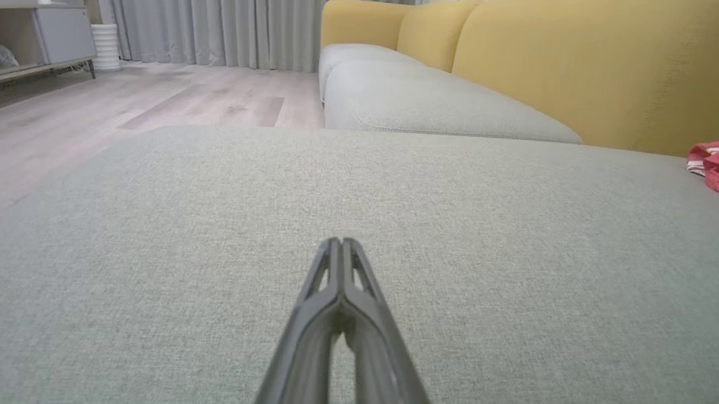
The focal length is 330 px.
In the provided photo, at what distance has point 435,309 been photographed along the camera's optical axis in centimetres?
20.0

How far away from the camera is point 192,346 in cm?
16.4

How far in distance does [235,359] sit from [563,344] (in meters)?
0.186

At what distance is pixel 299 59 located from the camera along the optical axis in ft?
11.498

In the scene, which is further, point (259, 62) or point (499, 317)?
point (259, 62)

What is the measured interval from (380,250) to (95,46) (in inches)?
123.58

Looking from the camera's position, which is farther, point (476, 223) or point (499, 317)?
point (476, 223)

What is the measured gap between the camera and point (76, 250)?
20.9cm

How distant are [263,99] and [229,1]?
5.451 ft

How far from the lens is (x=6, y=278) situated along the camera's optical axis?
184mm

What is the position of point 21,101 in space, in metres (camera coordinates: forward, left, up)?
(1.738, 1.932, 0.584)

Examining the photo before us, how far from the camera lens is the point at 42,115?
5.103ft

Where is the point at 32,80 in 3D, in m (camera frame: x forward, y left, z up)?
(2.206, 2.356, 0.891)

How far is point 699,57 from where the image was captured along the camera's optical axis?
0.645m

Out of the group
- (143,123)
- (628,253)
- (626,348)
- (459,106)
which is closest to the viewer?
(626,348)

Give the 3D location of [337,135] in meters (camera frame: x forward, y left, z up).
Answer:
(0.456, 0.030, 0.090)

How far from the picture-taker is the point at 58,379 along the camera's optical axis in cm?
14.1

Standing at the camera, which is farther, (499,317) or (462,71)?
(462,71)

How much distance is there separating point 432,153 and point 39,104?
232.7 centimetres

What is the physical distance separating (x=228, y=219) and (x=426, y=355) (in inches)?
6.73

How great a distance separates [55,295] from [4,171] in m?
1.338

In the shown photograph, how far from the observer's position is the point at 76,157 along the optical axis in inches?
45.65

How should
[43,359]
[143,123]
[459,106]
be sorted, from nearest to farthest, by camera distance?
[43,359] → [459,106] → [143,123]
